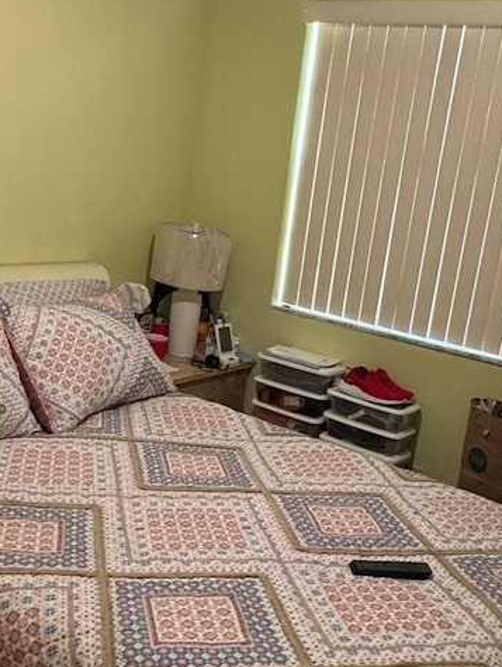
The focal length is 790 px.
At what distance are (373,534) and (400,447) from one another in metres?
1.24

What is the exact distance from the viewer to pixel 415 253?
3.16 metres

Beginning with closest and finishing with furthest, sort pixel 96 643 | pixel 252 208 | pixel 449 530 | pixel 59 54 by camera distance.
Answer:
1. pixel 96 643
2. pixel 449 530
3. pixel 59 54
4. pixel 252 208

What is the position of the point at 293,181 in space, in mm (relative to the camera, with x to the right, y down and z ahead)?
(185, -661, 3439)

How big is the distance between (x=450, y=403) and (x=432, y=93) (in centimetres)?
122

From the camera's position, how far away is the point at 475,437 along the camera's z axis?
2.85 meters

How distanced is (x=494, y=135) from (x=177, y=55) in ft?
4.64

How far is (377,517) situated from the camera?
2088 mm

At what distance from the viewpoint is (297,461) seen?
2.41 meters

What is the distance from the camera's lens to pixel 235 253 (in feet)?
11.9

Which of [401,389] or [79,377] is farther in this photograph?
[401,389]

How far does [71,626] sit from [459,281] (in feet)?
6.94

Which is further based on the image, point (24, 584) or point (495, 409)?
point (495, 409)

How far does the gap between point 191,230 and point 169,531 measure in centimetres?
176

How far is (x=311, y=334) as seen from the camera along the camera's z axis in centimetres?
347

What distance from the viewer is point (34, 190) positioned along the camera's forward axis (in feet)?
9.89

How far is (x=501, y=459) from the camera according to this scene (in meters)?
2.78

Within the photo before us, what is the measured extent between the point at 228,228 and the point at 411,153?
93cm

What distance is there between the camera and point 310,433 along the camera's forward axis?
3275 mm

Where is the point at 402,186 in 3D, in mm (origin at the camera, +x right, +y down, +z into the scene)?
(611, -591, 3159)

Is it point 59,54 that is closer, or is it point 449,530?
point 449,530

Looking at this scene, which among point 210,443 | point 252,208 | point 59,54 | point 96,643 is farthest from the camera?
point 252,208

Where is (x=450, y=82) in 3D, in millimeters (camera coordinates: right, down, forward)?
(760, -956, 3000)
